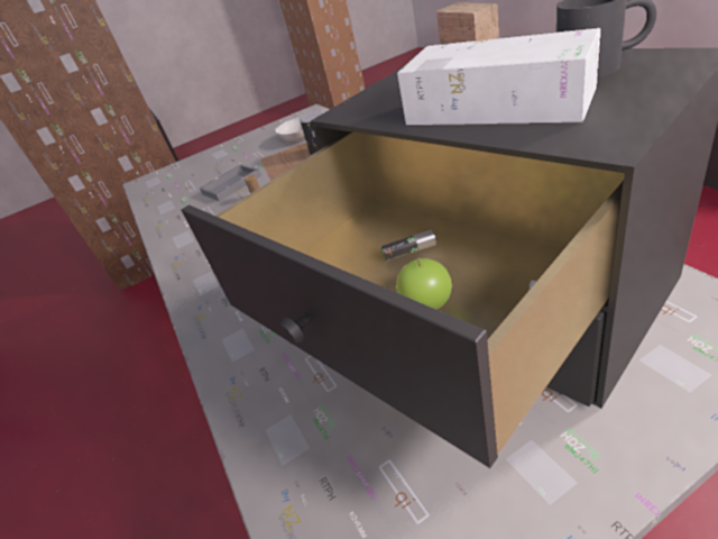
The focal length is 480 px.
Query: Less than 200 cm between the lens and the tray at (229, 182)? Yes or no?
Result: yes
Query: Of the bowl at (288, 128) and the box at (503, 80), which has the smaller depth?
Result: In the comparison between the bowl at (288, 128) and the box at (503, 80), the closer to the camera is the box.
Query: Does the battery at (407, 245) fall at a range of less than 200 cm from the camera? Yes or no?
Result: yes
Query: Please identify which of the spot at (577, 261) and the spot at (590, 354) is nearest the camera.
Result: Between the spot at (577, 261) and the spot at (590, 354), the lens is nearest to the spot at (577, 261).
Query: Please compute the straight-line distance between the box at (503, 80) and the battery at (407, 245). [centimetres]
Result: The battery at (407, 245) lies at a distance from the box at (503, 80) of about 22.5 cm.
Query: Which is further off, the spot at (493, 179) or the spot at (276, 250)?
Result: Between the spot at (276, 250) and the spot at (493, 179), the one that lies farther from the camera is the spot at (493, 179).
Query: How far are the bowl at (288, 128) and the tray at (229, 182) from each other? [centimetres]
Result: The vector from the bowl at (288, 128) to the tray at (229, 182) has a length of 31.4 cm.
